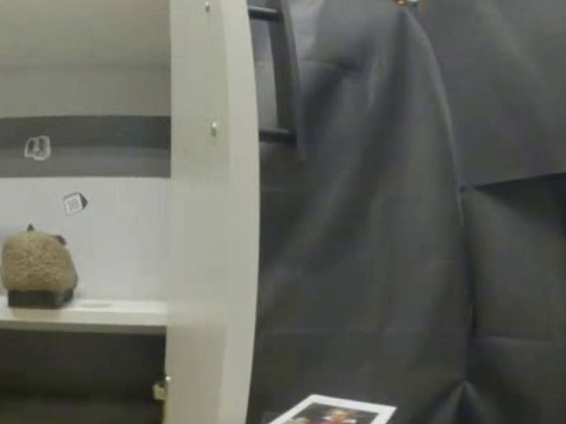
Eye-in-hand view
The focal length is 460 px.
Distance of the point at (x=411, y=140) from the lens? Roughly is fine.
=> 1138 mm
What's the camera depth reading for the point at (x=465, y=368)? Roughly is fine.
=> 1113 mm
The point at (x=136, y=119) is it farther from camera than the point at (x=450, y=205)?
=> no
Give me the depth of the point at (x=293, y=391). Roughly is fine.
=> 1009 mm
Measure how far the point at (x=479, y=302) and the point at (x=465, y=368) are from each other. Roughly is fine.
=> 220 mm
